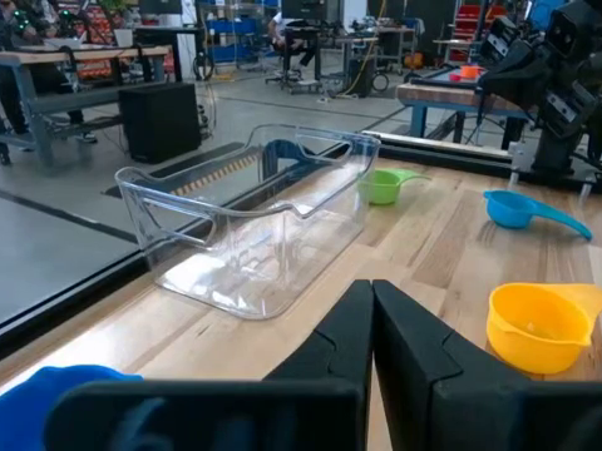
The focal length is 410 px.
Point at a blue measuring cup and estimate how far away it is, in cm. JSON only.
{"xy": [512, 208], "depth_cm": 54.0}
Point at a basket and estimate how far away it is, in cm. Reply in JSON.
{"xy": [247, 221], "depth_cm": 31.1}
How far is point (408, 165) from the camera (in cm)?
73.9
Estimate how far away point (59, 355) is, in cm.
30.4
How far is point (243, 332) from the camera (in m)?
0.333
